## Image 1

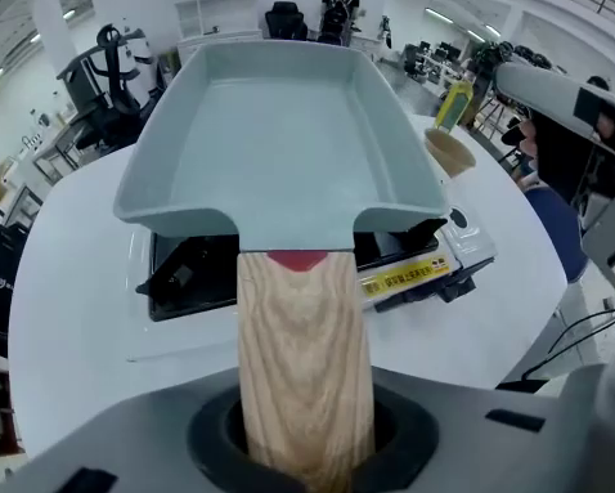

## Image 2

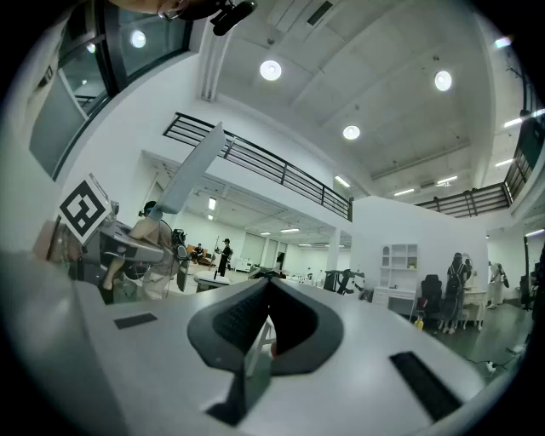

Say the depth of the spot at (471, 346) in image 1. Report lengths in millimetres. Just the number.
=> 180
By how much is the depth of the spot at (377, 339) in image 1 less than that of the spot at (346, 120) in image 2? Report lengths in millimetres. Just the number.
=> 3496
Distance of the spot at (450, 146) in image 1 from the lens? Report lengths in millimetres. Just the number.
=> 331
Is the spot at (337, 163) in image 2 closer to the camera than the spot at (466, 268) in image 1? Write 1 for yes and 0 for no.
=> 0
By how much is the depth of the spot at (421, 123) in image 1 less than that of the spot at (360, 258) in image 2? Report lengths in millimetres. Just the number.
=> 2920
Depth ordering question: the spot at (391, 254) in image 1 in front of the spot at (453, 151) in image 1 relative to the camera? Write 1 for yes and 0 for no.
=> 1
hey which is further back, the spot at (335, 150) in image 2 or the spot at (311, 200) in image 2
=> spot at (335, 150) in image 2
